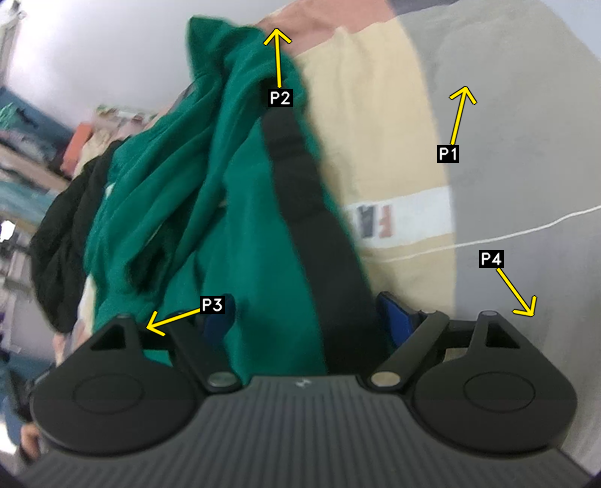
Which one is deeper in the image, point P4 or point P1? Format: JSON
{"answer": "point P1"}

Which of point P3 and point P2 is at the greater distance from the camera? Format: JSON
{"answer": "point P2"}

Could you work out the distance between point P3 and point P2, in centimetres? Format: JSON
{"answer_cm": 40.1}

